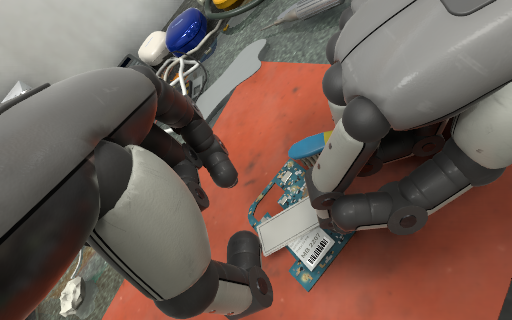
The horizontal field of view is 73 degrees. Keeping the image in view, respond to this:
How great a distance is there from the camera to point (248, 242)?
127mm

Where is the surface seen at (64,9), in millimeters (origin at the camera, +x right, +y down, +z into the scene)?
(-215, -169, 387)

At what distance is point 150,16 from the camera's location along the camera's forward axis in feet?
1.45

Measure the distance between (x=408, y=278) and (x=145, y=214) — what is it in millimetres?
112

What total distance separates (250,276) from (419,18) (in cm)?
9.1

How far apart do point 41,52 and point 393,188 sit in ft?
1.36

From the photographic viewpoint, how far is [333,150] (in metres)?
0.11

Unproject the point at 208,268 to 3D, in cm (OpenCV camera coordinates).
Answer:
(-1.3, 3.0, 9.5)

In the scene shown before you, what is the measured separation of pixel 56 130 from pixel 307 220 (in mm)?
130

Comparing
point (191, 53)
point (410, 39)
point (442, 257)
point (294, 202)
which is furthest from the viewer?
point (191, 53)

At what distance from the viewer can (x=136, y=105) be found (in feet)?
0.30

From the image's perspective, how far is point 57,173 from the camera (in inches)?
2.39

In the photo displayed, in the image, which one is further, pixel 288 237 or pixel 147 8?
pixel 147 8

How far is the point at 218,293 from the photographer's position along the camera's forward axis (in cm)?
9.8

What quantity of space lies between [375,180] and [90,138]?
13.3 centimetres

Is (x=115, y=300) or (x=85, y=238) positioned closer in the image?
(x=85, y=238)

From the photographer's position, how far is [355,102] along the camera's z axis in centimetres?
10.1

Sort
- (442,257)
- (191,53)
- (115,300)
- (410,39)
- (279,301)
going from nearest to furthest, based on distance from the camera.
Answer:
(410,39), (442,257), (279,301), (115,300), (191,53)

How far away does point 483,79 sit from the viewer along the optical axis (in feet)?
0.28

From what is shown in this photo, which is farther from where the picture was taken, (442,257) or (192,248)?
(442,257)

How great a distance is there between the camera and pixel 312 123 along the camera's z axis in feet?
0.68

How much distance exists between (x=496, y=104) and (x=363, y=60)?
36 mm

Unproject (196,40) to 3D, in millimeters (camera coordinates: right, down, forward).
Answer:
(-60, -120, 346)
